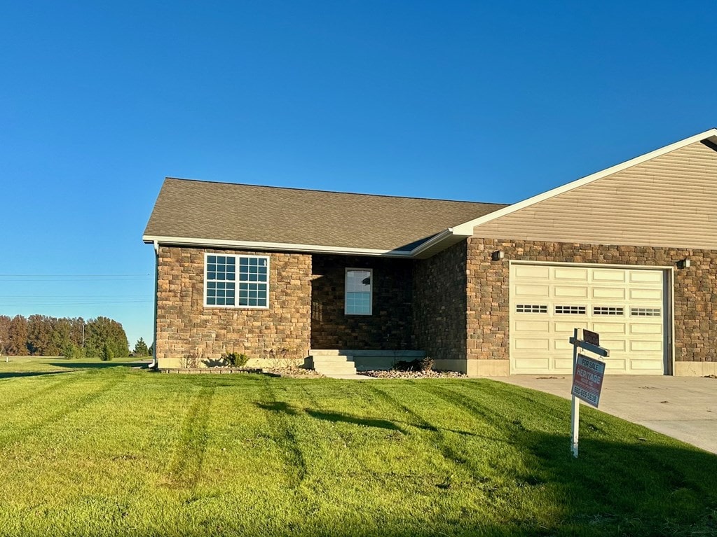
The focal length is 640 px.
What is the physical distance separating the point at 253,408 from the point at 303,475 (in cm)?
320

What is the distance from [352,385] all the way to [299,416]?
3.22 m

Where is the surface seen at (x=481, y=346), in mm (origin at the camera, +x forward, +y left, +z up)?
(15635, -2998, -1902)

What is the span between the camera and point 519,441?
870 centimetres

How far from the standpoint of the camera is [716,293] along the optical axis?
17.1 m

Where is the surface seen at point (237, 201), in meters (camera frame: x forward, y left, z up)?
(20.67, 3.92, 2.15)

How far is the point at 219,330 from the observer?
693 inches

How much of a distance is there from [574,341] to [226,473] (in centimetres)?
464

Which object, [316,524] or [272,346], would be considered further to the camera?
[272,346]

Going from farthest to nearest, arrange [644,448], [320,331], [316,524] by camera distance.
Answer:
1. [320,331]
2. [644,448]
3. [316,524]

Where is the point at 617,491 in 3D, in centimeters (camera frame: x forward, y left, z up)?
(701, -283, -244)

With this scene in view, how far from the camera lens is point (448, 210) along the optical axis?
23.6 m

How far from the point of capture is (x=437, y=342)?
1788cm

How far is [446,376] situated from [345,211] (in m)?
8.25

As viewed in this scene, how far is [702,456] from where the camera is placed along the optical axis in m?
8.30

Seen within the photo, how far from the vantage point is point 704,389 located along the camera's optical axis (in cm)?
1410

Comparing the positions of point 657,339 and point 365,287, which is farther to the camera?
point 365,287

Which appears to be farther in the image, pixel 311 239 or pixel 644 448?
pixel 311 239

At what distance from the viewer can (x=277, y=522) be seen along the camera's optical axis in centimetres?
582

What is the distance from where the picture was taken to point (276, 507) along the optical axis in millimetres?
6164

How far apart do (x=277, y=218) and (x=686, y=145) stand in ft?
38.1

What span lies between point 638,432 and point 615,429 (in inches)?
13.0

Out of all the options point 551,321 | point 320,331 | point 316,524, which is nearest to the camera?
point 316,524
